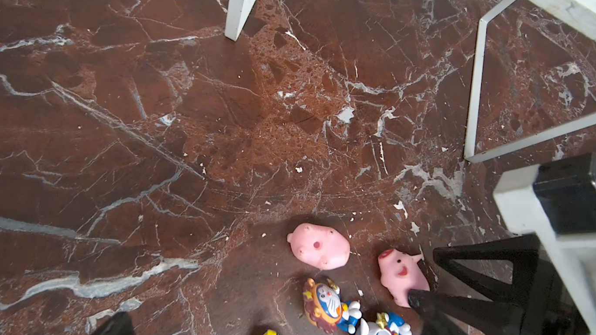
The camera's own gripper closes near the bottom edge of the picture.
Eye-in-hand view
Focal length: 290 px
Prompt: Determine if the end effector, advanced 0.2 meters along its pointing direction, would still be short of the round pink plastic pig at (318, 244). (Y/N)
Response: N

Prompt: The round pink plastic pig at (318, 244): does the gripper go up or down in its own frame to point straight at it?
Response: down

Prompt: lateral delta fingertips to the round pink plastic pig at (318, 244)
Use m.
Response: 0.035 meters to the right

